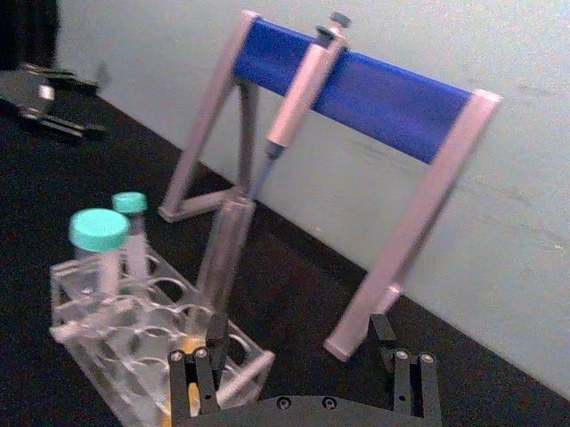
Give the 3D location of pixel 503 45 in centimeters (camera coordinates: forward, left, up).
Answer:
(36.1, -23.0, 17.5)

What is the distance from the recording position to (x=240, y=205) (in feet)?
0.626

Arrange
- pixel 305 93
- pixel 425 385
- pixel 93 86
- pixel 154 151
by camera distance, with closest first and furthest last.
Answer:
1. pixel 425 385
2. pixel 305 93
3. pixel 93 86
4. pixel 154 151

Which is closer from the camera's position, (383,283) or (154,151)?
(383,283)

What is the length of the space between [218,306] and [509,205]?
0.356 m

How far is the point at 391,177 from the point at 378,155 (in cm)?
3.5

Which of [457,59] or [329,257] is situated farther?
[329,257]

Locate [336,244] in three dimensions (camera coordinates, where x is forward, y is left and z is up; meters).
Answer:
(0.545, -0.083, -0.047)

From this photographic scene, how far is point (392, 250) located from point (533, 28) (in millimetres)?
263

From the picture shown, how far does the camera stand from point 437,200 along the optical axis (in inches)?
11.93

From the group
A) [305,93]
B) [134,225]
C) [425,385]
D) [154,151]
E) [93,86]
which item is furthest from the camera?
[154,151]

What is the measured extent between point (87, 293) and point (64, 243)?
0.178m

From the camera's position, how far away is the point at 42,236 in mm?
390

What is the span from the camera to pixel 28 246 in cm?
37.2

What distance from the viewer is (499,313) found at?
43.1cm

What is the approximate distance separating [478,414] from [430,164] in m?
0.257

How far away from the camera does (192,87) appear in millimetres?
650

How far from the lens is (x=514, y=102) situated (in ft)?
1.208

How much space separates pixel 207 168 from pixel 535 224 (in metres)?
0.513

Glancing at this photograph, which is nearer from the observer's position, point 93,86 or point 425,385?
point 425,385

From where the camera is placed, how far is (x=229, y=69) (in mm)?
419

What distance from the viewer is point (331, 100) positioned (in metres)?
0.357

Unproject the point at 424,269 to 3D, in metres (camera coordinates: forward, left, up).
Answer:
(0.471, -0.191, -0.076)
